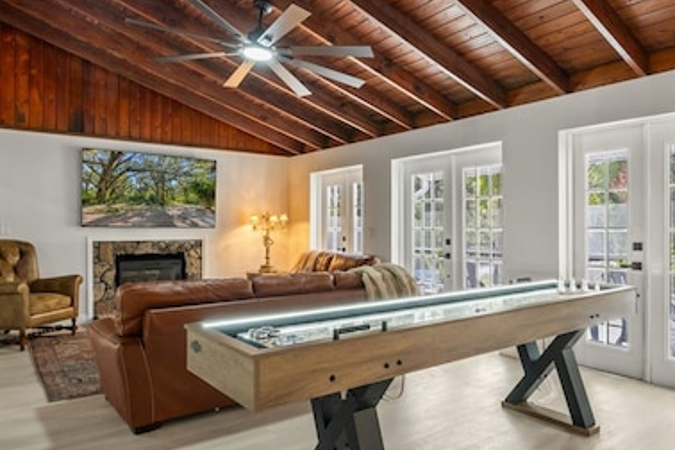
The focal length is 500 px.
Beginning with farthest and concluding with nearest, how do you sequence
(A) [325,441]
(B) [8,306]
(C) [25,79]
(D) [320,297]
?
1. (C) [25,79]
2. (B) [8,306]
3. (D) [320,297]
4. (A) [325,441]

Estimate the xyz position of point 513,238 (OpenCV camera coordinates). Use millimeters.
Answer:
(1618, 121, 4555)

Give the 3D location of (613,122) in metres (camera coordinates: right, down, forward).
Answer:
(2.17, -0.81, 3.86)

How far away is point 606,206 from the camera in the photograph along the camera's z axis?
4.05m

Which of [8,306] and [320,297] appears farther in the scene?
[8,306]

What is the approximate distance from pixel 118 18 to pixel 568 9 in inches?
159

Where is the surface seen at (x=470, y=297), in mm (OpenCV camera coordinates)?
(783, 421, 2924)

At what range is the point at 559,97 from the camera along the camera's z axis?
4.22 meters

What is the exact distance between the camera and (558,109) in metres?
4.22

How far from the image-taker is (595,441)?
2.79 metres

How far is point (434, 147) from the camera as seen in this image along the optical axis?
5.40 metres

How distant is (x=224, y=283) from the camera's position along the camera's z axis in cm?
324

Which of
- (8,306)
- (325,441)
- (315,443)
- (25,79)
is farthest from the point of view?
(25,79)

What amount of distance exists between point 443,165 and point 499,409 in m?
2.89

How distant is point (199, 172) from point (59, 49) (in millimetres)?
2190

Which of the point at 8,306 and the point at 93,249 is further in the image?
the point at 93,249

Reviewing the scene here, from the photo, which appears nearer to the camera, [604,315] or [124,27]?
[604,315]

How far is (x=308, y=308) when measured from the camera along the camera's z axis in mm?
3393

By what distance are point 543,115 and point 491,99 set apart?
1.63ft

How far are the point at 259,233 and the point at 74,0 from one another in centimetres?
390

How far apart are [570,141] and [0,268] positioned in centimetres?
579

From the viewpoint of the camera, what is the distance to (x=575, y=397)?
9.59ft

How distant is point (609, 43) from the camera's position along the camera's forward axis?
349cm
